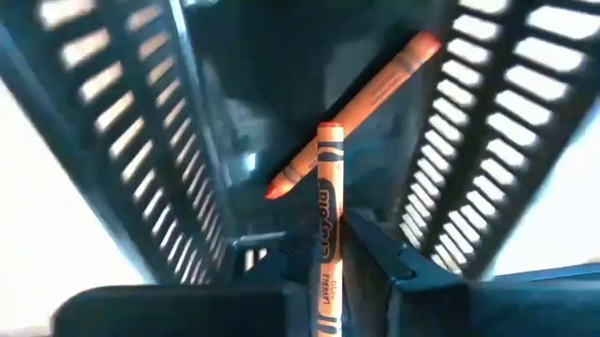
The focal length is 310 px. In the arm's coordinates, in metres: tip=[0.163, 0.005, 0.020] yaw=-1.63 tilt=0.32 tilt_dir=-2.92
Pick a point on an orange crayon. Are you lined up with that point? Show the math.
Orange crayon: at (328, 188)
Where the gripper would land: (324, 168)
Gap right in the image ≈ -0.003 m
Gap up in the image ≈ 0.014 m, ignoring height (the point only appears below the landing spot because of the viewpoint)
Image right, in the arm's axes = (cos(yaw), sin(yaw)) = (cos(-1.63), sin(-1.63)) = (-0.059, -0.998)
Image up, in the arm's axes = (-sin(yaw), cos(yaw)) = (0.998, -0.059)
Move = gap right * image right + gap up * image up = -0.003 * (-0.059, -0.998) + 0.014 * (0.998, -0.059) = (0.014, 0.002) m
Goal = tip + move = (0.163, 0.005) + (0.014, 0.002) = (0.177, 0.007) m
Length of the move = sqrt(0.014^2 + 0.002^2) = 0.014 m
Lined up (within 0.02 m)? 0.014 < 0.02, so yes
